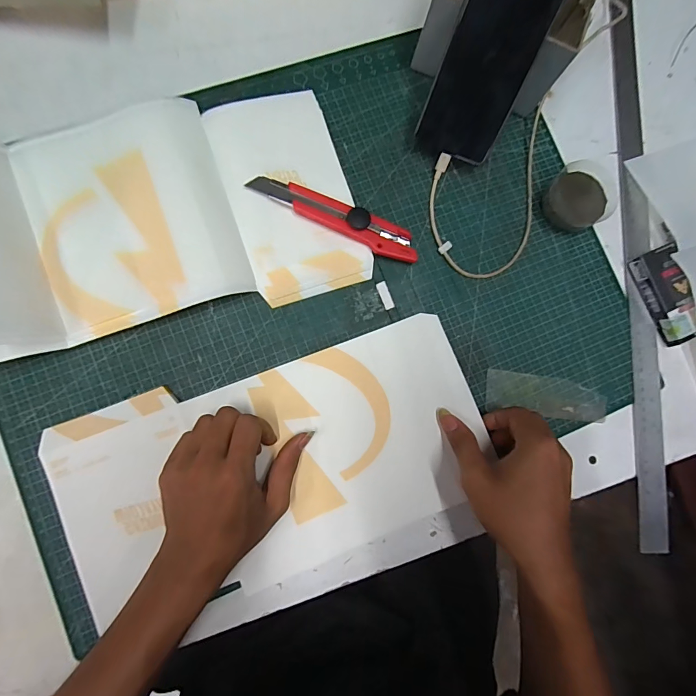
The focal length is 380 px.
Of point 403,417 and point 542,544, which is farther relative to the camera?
point 403,417

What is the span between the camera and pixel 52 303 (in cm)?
32.1

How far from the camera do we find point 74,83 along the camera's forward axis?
14.40 inches

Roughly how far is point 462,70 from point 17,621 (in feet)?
1.98

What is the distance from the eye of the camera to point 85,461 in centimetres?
31.5

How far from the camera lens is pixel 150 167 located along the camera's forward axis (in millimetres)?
327

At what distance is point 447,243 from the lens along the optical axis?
1.235 feet

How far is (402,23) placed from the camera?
0.41m

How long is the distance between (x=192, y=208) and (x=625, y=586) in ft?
4.94

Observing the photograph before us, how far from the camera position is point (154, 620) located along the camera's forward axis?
0.888ft

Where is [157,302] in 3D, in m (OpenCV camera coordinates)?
(-0.163, -0.039, 0.324)

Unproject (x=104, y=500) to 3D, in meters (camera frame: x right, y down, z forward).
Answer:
(-0.205, 0.128, 0.317)

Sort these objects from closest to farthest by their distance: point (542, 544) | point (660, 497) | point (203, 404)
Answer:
point (542, 544) → point (203, 404) → point (660, 497)

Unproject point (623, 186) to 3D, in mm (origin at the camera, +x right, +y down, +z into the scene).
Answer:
(304, -178, 417)

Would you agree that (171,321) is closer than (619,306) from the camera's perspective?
Yes

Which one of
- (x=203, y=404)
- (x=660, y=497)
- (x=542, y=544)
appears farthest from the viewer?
(x=660, y=497)

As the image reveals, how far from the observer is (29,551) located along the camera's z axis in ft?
1.03

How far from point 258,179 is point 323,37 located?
19.1 centimetres

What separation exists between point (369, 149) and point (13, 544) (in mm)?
475

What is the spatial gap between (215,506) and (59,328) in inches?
7.96

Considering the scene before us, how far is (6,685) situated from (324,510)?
286 millimetres

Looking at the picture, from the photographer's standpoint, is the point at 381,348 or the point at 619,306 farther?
the point at 619,306

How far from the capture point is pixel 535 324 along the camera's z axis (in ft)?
1.26
